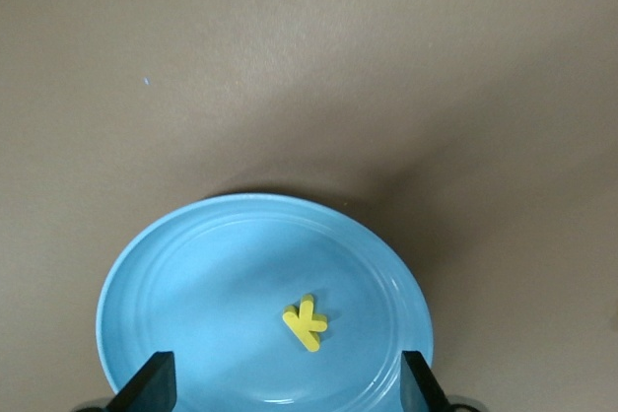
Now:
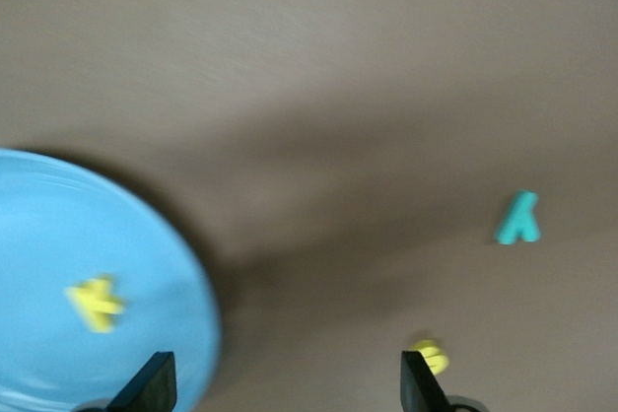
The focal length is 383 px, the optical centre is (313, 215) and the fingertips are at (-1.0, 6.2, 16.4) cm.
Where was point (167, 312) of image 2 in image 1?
[372, 319]
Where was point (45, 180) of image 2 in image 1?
[245, 213]
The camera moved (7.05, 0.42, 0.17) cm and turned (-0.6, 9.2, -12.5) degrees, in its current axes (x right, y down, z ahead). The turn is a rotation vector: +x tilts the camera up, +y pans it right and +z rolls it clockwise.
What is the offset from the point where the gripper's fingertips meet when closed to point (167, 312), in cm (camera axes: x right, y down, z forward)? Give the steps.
Match in image 1: (372, 319)
Lens distortion: small
With the camera's turn undone = (372, 319) rotated by (0.6, -9.2, 12.5) degrees = (287, 318)
Disparity in x = 287 − 167 = 120 px
Pixels from centre = 287 − 313 = -26 px
Depth = (focal length × move right − pixels from centre × move ahead) ÷ disparity = (383 × 7.05 − (-26) × 0.17) ÷ 120 = (2700.15 − (-4.42)) ÷ 120 = 2704.57 ÷ 120 = 22.5 cm
Right of the camera ≈ -8.7 cm
Down from the camera ≈ 5.8 cm
From the fingertips = (right, down, depth) − fingertips = (-8.7, 5.8, 22.5) − (-1.0, 6.2, 16.4) = (-7.7, -0.4, 6.1) cm
Would closing now pinch that exact spot? no
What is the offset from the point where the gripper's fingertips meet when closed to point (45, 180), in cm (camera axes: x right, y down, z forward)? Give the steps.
Match in image 1: (245, 213)
Lens distortion: small
With the camera's turn undone = (245, 213) rotated by (0.6, -9.2, 12.5) degrees = (182, 187)
Disparity in x = 182 − 45 = 137 px
Pixels from centre = 182 − 313 = -131 px
Depth = (focal length × move right − pixels from centre × move ahead) ÷ disparity = (383 × 7.05 − (-131) × 0.17) ÷ 137 = (2700.15 − (-22.27)) ÷ 137 = 2722.42 ÷ 137 = 19.9 cm
Right of the camera ≈ -14.1 cm
Down from the camera ≈ -1.8 cm
From the fingertips = (right, down, depth) − fingertips = (-14.1, -1.8, 19.9) − (-1.0, 6.2, 16.4) = (-13.1, -8.0, 3.5) cm
Would closing now pinch that exact spot? no
